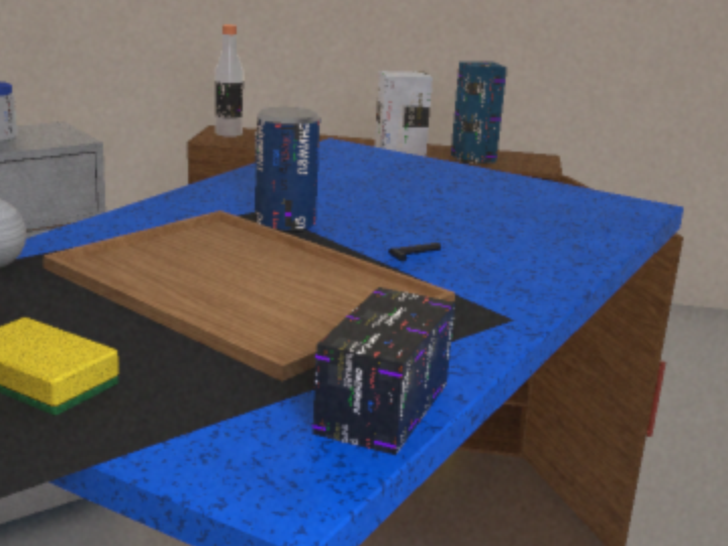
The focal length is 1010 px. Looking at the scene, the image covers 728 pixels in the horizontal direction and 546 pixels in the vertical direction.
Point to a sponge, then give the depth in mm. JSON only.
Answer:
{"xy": [39, 365], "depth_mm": 696}

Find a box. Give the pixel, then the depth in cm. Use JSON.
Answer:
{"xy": [383, 369], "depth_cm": 64.6}

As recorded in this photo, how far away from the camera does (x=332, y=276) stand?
955 millimetres

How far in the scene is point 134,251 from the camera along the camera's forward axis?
38.79 inches

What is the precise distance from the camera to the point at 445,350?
2.429 feet

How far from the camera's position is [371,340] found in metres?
0.67

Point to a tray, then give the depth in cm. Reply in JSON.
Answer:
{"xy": [233, 286], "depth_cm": 91.7}

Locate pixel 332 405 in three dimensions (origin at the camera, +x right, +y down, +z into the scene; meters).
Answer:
(-0.021, 0.088, 0.669)

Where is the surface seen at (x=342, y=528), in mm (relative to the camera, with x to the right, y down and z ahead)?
(-12, 150, 591)

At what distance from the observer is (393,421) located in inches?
25.81

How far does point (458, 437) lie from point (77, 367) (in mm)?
273

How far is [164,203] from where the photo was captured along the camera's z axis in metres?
1.15

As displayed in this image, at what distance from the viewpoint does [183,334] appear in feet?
2.69

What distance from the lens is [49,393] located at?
2.234 ft
